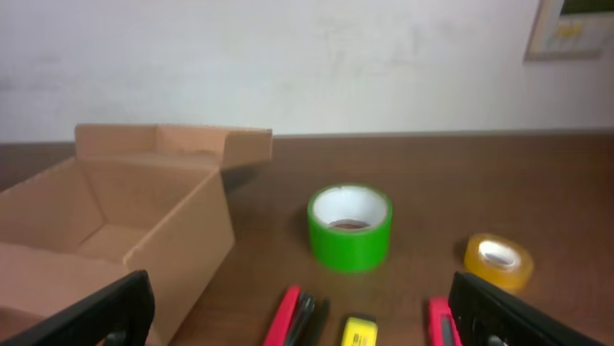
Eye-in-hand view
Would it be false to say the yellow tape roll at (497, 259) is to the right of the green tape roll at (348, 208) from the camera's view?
no
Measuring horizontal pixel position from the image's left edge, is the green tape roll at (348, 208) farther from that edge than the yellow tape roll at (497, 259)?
no
